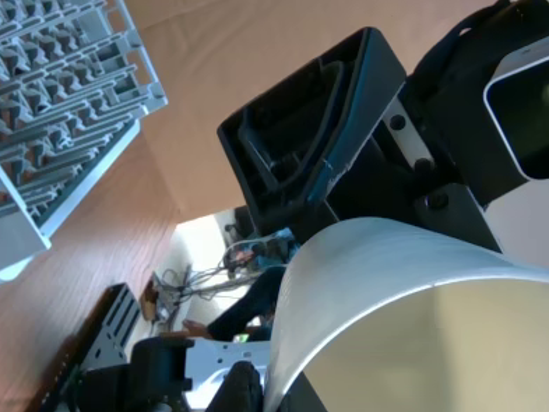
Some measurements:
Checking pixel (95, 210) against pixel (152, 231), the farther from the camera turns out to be pixel (152, 231).
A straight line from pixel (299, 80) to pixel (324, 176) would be 2.4 in long.
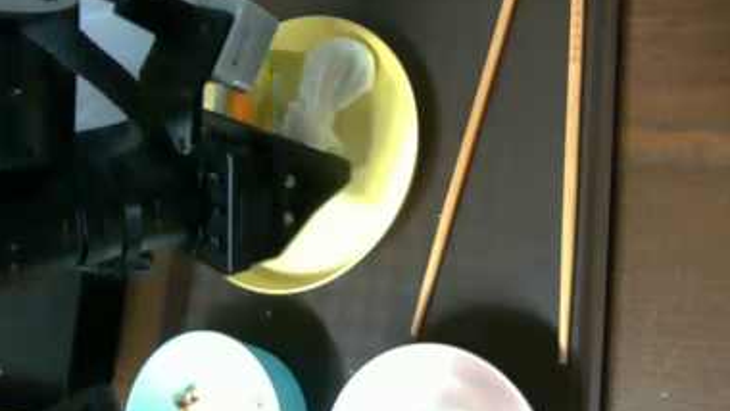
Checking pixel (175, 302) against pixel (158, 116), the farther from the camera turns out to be pixel (175, 302).
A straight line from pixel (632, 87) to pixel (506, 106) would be 2.8 in long.
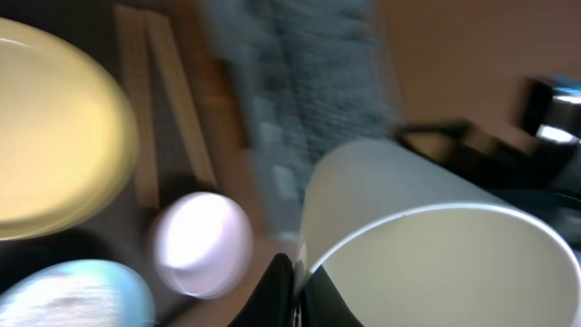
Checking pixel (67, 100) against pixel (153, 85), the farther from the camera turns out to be pixel (153, 85).
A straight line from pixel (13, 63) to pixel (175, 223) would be 8.6 in long.
